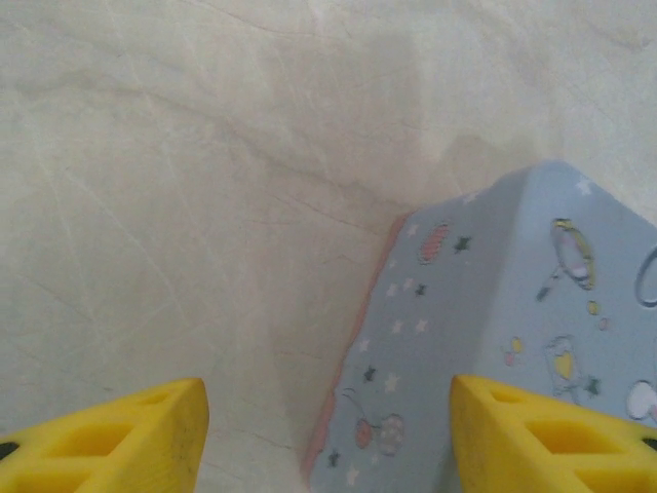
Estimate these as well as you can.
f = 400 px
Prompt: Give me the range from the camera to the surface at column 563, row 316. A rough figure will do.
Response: approx. 0.11m

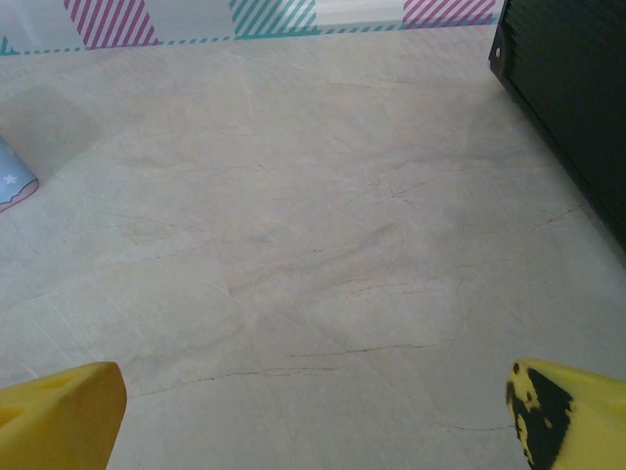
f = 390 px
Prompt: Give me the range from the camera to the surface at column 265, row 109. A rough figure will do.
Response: approx. 0.30m

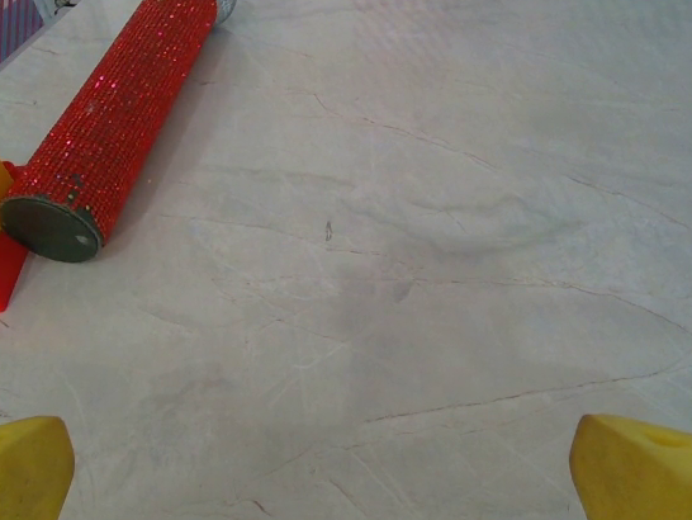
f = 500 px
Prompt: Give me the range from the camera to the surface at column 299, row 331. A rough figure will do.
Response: approx. 0.18m

